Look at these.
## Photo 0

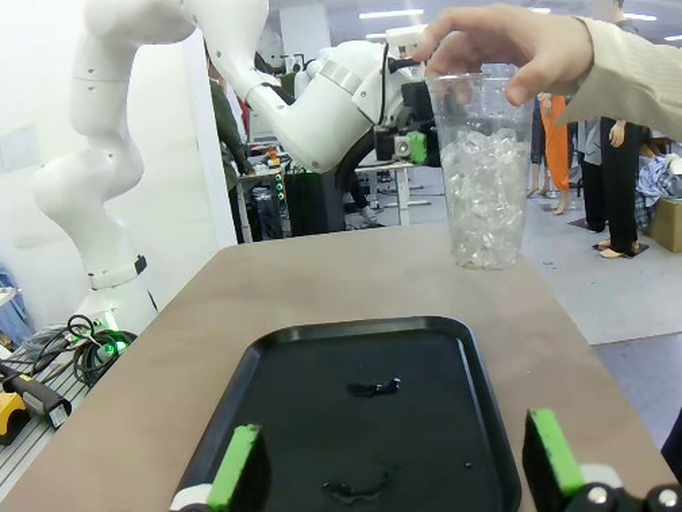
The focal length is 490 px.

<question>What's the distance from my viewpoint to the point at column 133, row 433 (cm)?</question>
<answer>45 centimeters</answer>
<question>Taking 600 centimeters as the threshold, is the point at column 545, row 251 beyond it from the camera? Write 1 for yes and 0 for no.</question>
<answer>0</answer>
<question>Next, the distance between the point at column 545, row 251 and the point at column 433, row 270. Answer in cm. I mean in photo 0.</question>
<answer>274 centimeters</answer>
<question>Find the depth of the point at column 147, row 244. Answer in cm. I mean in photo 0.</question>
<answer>191 centimeters</answer>
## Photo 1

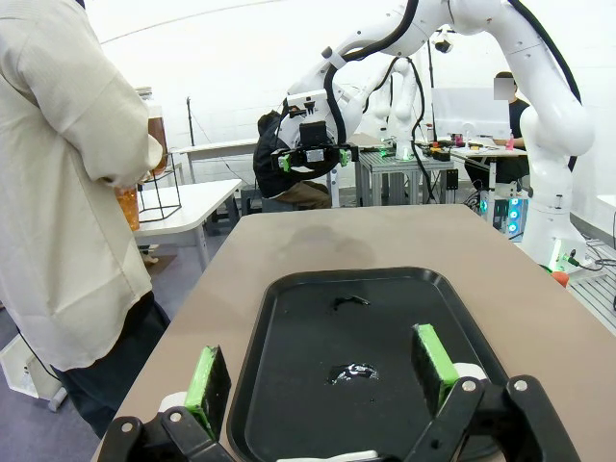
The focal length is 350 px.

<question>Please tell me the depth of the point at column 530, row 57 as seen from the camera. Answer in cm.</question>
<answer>54 centimeters</answer>
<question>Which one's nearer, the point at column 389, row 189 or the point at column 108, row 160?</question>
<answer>the point at column 108, row 160</answer>
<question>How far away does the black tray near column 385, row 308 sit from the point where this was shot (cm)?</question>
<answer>45 centimeters</answer>
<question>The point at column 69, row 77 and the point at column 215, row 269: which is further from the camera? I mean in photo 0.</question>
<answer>the point at column 69, row 77</answer>
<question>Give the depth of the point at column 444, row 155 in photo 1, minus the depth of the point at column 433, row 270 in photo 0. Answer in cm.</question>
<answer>158 centimeters</answer>
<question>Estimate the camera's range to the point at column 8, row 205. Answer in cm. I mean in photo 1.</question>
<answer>32 centimeters</answer>
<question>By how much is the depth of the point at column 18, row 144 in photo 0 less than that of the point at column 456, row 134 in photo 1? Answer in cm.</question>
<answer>45 centimeters</answer>
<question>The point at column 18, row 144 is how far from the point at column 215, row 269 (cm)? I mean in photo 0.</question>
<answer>173 centimeters</answer>
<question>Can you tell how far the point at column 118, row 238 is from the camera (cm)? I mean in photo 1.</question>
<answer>48 centimeters</answer>
